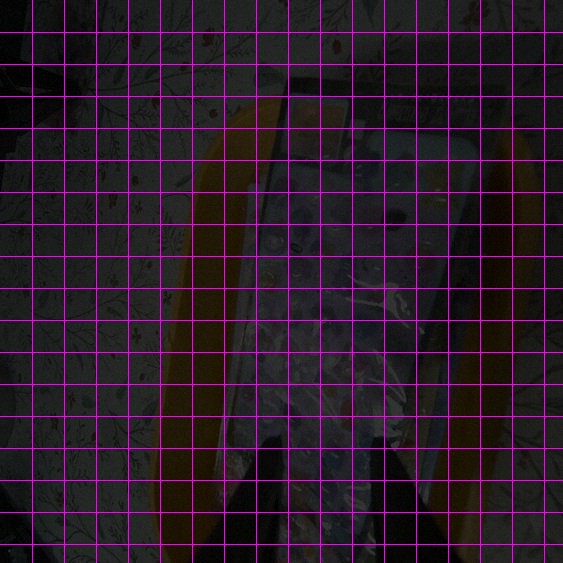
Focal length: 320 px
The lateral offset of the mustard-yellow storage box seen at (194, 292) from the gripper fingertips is three inches to the left.
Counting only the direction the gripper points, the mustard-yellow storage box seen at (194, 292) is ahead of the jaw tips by four inches.
